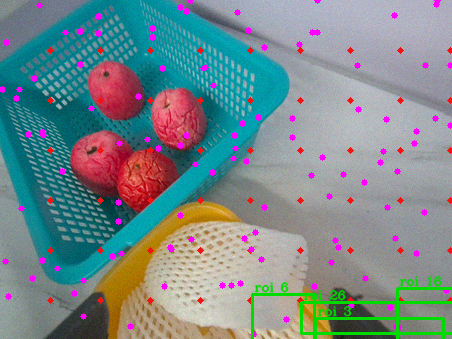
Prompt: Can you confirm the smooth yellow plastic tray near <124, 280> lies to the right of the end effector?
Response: No.

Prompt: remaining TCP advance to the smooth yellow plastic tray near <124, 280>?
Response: 10.1 cm.

